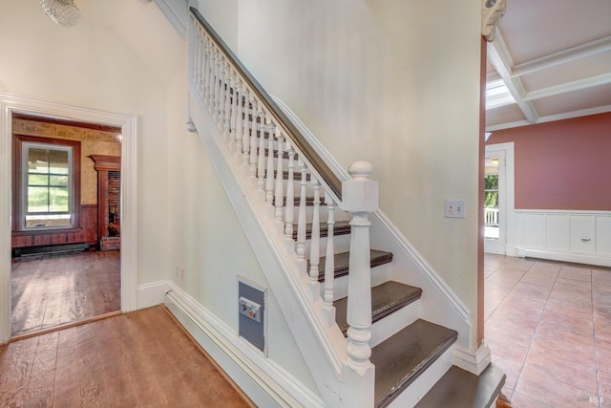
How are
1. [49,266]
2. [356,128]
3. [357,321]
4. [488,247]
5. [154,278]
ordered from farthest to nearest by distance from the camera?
[488,247]
[49,266]
[154,278]
[356,128]
[357,321]

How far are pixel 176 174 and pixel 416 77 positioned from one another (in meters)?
2.37

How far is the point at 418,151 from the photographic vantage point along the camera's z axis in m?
1.75

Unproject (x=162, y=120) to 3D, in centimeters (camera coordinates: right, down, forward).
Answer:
(-158, -92, 283)

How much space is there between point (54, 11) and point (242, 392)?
2.71 meters

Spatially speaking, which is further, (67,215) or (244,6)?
(67,215)

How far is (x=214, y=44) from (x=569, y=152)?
6045 mm

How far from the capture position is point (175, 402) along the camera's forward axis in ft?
4.82

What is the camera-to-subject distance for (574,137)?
4566 millimetres

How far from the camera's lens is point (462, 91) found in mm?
1558

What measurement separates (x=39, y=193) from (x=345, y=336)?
7276mm

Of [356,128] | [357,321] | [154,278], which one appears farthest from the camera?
[154,278]

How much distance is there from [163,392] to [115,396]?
0.26 meters

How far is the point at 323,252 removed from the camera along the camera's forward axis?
1783mm

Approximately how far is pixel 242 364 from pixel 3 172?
2404mm

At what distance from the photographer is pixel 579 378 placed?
1.65 meters

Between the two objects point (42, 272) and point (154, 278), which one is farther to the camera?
point (42, 272)

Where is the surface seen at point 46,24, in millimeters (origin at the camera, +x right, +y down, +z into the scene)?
(-2244, -1554, 2221)

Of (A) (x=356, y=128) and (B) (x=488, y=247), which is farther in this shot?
(B) (x=488, y=247)

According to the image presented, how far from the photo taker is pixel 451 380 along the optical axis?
4.71 feet

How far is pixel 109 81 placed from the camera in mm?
2527

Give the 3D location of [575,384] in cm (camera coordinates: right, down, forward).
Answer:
(168, 112, 159)

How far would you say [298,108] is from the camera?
287cm
